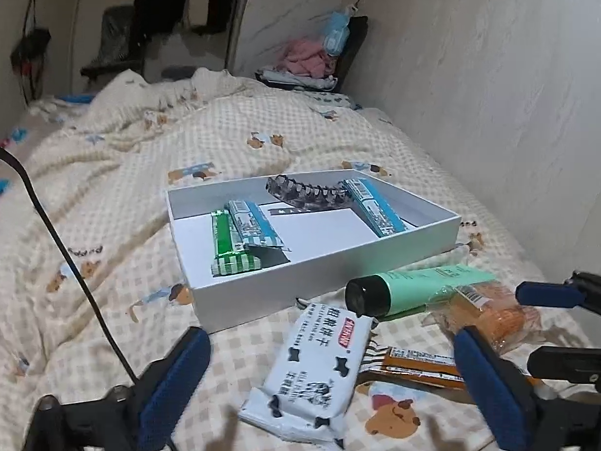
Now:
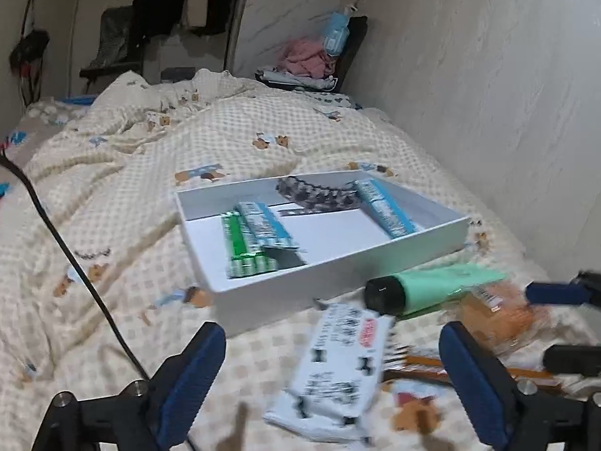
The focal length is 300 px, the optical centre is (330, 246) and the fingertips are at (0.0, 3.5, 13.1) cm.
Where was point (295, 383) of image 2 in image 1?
[270, 382]
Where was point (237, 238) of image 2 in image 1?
[224, 237]
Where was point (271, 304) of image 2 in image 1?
[253, 302]
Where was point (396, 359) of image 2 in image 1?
[375, 360]
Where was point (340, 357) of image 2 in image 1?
[317, 357]
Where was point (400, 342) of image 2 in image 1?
[381, 343]
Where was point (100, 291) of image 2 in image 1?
[92, 287]
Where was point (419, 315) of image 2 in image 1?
[404, 316]
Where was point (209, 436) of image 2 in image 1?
[185, 431]
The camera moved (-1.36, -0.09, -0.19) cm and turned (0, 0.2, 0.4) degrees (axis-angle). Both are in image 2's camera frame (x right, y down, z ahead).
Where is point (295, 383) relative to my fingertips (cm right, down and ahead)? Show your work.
In image 1: (270, 382)
Lens distortion: too large to triangulate
Estimated depth ≈ 14.9 cm
Right of the camera ≈ -1.9 cm
Down from the camera ≈ 7.4 cm
Offset = (right, down, depth) - fingertips = (-1.9, 7.4, 14.9) - (0.0, 3.5, 13.1) = (-1.9, 3.9, 1.8) cm
Between the fingers? no
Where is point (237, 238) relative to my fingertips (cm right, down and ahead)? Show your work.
In image 1: (224, 237)
Lens distortion: too large to triangulate
Estimated depth ≈ 26.0 cm
Right of the camera ≈ -8.4 cm
Down from the camera ≈ -0.7 cm
Offset = (right, down, depth) - fingertips = (-8.4, -0.7, 26.0) - (0.0, 3.5, 13.1) = (-8.4, -4.2, 12.9) cm
Between the fingers? no
